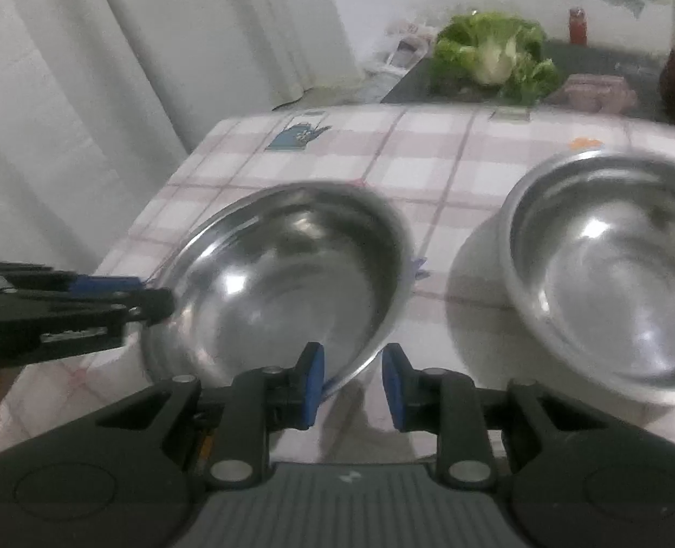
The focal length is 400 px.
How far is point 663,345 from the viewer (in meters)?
0.16

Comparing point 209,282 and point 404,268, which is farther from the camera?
point 209,282

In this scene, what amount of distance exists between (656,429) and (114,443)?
21.5 centimetres

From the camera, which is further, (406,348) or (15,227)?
(15,227)

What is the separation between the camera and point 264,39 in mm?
1392

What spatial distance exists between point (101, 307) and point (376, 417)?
14.3 cm

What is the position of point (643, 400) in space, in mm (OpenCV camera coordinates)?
(117, 51, 117)

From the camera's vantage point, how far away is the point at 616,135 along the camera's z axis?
0.893ft

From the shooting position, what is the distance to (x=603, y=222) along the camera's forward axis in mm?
203

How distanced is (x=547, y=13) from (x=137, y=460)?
1998 millimetres

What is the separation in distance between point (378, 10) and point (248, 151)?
1.54 metres

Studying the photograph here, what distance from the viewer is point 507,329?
0.20m

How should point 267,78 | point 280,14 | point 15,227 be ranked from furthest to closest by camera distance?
point 267,78 > point 280,14 > point 15,227

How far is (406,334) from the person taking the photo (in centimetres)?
22.2

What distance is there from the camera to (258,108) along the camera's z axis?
149.6 cm

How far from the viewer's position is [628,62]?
431 mm

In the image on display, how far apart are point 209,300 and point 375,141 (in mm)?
218

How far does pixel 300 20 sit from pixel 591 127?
1.46 m

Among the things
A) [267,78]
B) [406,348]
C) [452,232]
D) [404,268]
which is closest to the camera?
[404,268]

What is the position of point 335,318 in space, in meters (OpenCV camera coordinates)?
(-0.001, 0.021, 0.196)

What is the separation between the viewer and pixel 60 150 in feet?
2.97

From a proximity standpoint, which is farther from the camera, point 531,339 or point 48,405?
point 48,405

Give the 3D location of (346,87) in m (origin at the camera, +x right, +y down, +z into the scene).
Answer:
(0.032, -0.776, 1.555)
